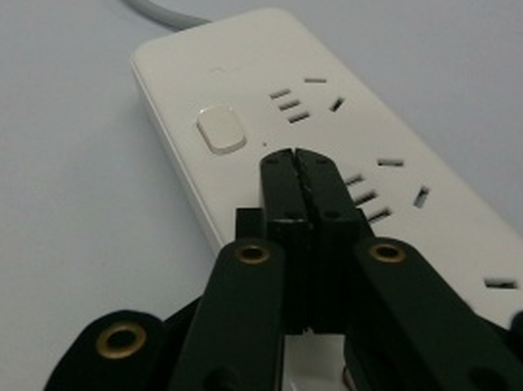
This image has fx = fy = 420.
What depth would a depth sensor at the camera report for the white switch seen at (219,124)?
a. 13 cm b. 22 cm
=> a
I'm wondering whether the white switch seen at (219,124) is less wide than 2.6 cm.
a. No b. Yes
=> b
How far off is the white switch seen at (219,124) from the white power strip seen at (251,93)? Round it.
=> 2 cm
